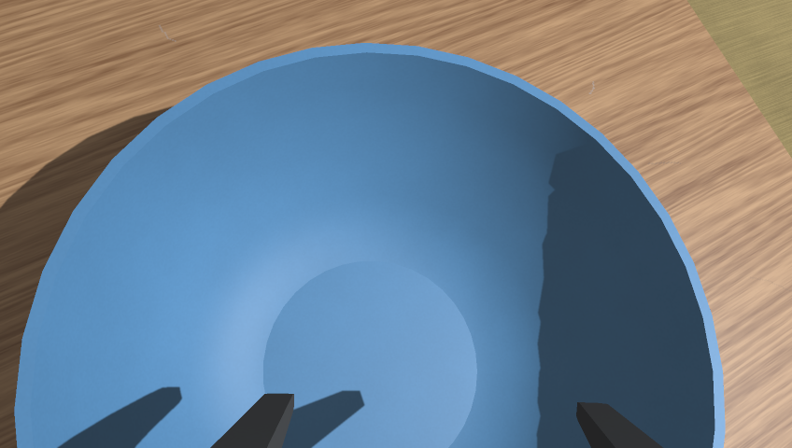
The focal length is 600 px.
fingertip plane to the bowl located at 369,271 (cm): 6.9
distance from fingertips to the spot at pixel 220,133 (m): 0.091
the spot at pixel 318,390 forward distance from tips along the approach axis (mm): 50
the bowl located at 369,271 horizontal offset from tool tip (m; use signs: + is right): -0.018
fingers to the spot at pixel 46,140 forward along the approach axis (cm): 7.1
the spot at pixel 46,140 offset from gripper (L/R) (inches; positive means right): -4.9
